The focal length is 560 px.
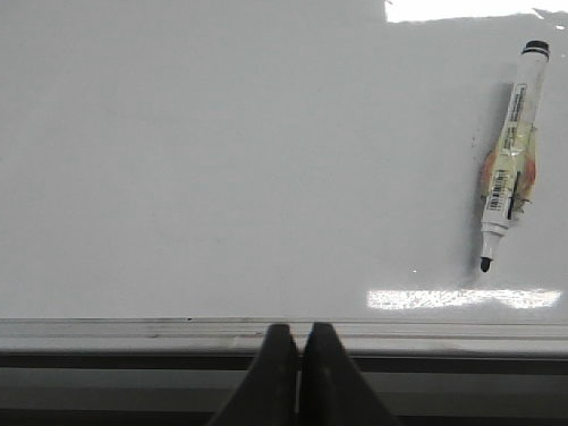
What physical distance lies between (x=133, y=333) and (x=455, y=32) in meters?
0.27

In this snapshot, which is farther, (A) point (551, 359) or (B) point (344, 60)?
(B) point (344, 60)

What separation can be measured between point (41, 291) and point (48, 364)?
4.2 cm

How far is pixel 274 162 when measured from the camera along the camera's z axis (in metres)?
0.34

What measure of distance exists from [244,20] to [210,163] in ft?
0.33

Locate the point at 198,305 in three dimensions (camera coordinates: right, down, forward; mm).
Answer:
(-49, 54, 327)

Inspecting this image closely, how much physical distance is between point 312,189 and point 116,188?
12.0 cm

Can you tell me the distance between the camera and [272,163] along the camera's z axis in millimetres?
344

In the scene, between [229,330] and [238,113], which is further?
[238,113]

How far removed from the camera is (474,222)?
32.7 cm

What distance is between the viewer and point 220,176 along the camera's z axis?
1.130 feet

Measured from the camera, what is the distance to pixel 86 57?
0.37m

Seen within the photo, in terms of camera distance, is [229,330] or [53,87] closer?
[229,330]

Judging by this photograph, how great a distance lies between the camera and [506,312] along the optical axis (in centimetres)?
31.4

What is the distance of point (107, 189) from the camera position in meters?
0.35

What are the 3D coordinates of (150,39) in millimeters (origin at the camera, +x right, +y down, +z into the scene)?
(-88, -115, 371)

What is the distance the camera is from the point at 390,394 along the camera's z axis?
0.33m

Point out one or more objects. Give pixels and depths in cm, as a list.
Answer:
- board (163,126): 35.5 cm
- marker (509,171): 31.0 cm
